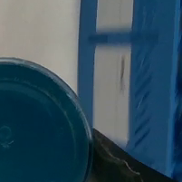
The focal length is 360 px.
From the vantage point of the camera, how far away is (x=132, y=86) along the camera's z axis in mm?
322

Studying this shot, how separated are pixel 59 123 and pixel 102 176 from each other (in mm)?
28

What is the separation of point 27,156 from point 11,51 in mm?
230

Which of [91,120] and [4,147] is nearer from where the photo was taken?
[4,147]

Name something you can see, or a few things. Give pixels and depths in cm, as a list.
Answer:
- round teal jar (1, 126): 12.8 cm

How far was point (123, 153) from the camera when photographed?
0.380ft

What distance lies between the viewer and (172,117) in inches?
11.58

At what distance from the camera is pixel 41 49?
14.30 inches

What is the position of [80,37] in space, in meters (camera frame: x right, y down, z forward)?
(-0.011, -0.057, 0.383)

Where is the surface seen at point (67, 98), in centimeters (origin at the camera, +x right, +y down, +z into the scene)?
(-0.9, 0.3, 13.3)

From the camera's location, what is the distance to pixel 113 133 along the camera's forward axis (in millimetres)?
344

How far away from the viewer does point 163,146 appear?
0.980 feet

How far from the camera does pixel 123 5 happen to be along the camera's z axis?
33.0 cm

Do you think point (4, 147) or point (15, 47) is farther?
point (15, 47)

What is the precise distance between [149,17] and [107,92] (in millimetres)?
83

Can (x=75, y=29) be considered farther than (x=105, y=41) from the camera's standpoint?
Yes

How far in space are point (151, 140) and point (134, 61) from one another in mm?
69

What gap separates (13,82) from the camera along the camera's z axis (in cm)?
12.8
